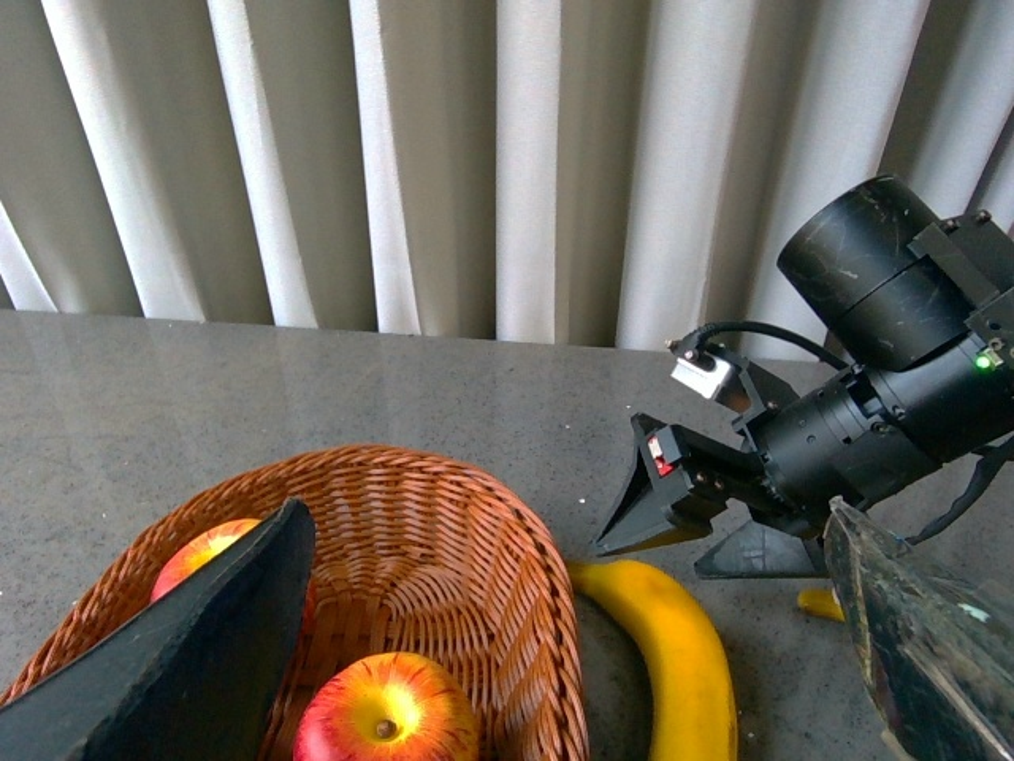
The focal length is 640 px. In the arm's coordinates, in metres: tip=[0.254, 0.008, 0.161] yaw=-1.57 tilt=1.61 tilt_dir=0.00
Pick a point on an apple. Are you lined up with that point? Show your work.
Apple: at (396, 704)
Where the gripper would land if it went straight down: below the picture
Offset right in the picture ≈ -0.047 m
Offset up in the picture ≈ 0.081 m
Picture right, in the arm's axes = (cos(yaw), sin(yaw)) = (cos(-1.57), sin(-1.57)) = (0.001, -1.000)
Picture up, in the arm's axes = (-sin(yaw), cos(yaw)) = (1.000, 0.001)
Move = offset right × picture right + offset up × picture up = -0.047 × (0.001, -1.000) + 0.081 × (1.000, 0.001) = (0.081, 0.047) m
New position = tip + move = (0.254, 0.008) + (0.081, 0.047) = (0.335, 0.055) m
Length of the move = √(0.081² + 0.047²) = 0.094 m
Lined up (within 0.02 m)? 0.094 ≥ 0.02, so no
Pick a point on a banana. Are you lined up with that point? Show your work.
Banana: at (645, 601)
Where the gripper would land if it went straight down: below the picture
Offset right in the picture ≈ 0.075 m
Offset up in the picture ≈ 0.173 m
Picture right, in the arm's axes = (cos(yaw), sin(yaw)) = (cos(-1.57), sin(-1.57)) = (0.001, -1.000)
Picture up, in the arm's axes = (-sin(yaw), cos(yaw)) = (1.000, 0.001)
Move = offset right × picture right + offset up × picture up = 0.075 × (0.001, -1.000) + 0.173 × (1.000, 0.001) = (0.173, -0.075) m
New position = tip + move = (0.254, 0.008) + (0.173, -0.075) = (0.427, -0.067) m
Length of the move = √(0.173² + (-0.075)²) = 0.189 m
Lined up (within 0.02 m)? 0.189 ≥ 0.02, so no
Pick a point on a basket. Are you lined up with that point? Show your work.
Basket: at (434, 563)
Where the gripper would land if it went straight down: below the picture
Offset right in the picture ≈ -0.046 m
Offset up in the picture ≈ 0.217 m
Picture right, in the arm's axes = (cos(yaw), sin(yaw)) = (cos(-1.57), sin(-1.57)) = (0.001, -1.000)
Picture up, in the arm's axes = (-sin(yaw), cos(yaw)) = (1.000, 0.001)
Move = offset right × picture right + offset up × picture up = -0.046 × (0.001, -1.000) + 0.217 × (1.000, 0.001) = (0.217, 0.046) m
New position = tip + move = (0.254, 0.008) + (0.217, 0.046) = (0.471, 0.054) m
Length of the move = √(0.217² + 0.046²) = 0.222 m
Lined up (within 0.02 m)? 0.222 ≥ 0.02, so no
